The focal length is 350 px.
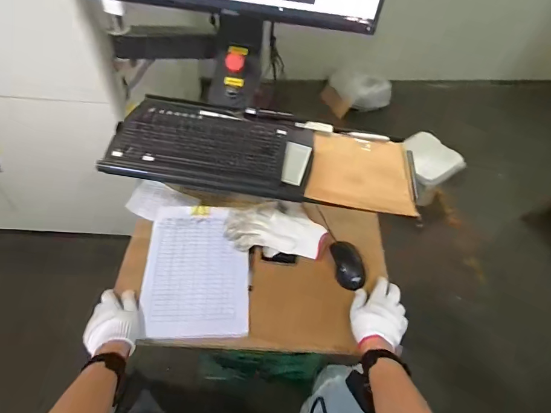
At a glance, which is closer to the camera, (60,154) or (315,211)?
(315,211)

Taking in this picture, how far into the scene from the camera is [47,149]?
115.8 centimetres

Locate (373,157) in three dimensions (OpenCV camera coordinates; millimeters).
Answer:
(194, -97, 696)

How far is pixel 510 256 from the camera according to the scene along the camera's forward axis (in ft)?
5.475

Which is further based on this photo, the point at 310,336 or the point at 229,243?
the point at 229,243

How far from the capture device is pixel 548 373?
1.202 m

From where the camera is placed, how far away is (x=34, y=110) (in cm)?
108.7

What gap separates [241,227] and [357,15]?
18.87 inches

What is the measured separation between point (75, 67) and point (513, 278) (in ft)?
6.351

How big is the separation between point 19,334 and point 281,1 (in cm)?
143.1

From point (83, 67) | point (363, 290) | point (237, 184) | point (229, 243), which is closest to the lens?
point (237, 184)

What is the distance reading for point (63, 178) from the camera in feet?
3.995

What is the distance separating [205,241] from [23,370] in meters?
1.031

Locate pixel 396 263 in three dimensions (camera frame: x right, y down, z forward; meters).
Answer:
(0.603, 0.284, 1.746)

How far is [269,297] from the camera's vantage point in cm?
69.9

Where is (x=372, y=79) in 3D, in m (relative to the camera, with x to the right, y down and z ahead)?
(0.556, -0.729, 2.009)

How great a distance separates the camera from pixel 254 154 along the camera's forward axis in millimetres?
659

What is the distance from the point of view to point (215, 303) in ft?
2.291

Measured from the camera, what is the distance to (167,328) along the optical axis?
65.5cm

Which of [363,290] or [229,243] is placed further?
[229,243]

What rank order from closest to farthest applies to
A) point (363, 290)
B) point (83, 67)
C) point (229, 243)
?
point (363, 290) → point (229, 243) → point (83, 67)

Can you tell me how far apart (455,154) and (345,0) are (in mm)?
1112

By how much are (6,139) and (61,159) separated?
158 mm
